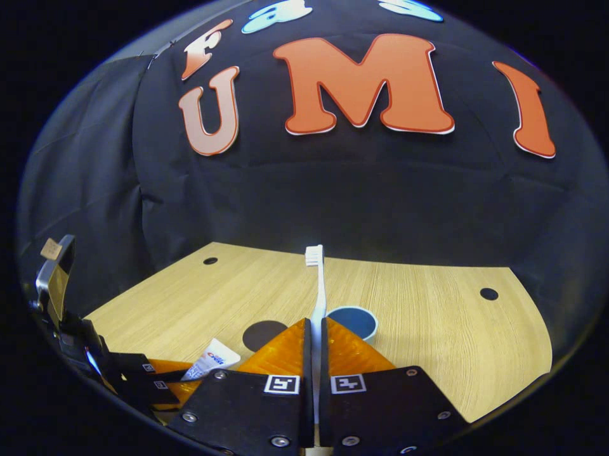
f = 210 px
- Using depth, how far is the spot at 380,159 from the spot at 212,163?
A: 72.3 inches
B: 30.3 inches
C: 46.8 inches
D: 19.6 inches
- D
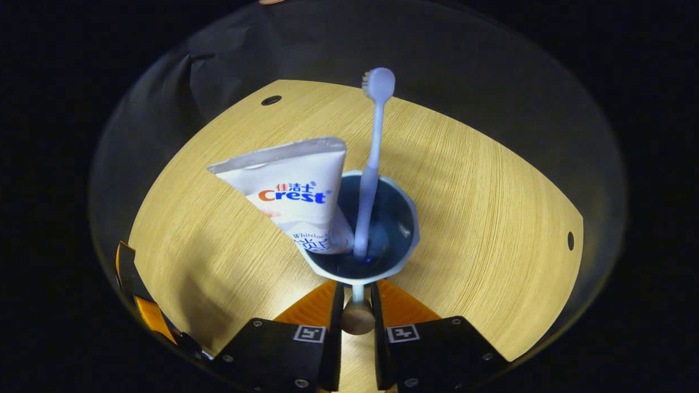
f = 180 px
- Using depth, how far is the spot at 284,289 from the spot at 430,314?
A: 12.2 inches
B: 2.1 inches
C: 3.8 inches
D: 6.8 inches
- D
